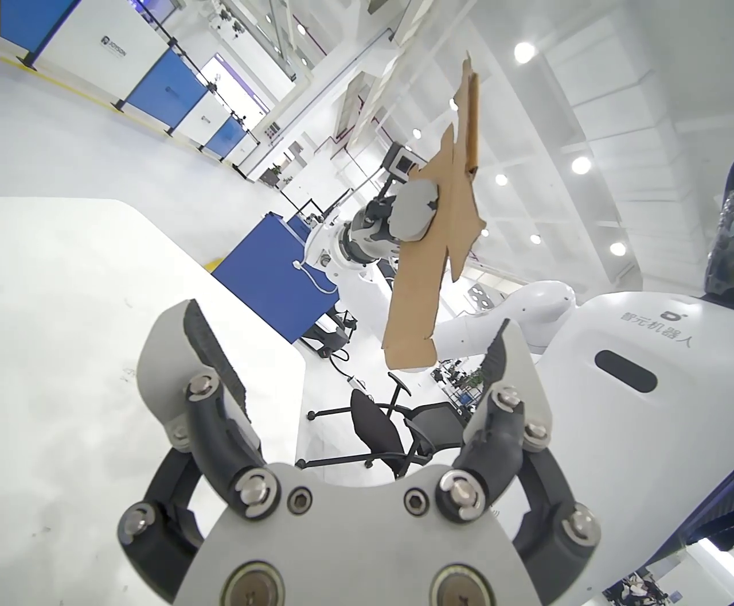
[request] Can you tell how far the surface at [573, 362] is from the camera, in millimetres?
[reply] 341mm
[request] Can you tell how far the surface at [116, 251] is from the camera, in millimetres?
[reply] 469mm
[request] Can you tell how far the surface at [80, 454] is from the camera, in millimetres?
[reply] 235mm
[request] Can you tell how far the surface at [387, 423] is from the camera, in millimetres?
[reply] 1660mm
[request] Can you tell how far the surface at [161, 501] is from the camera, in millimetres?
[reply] 71mm
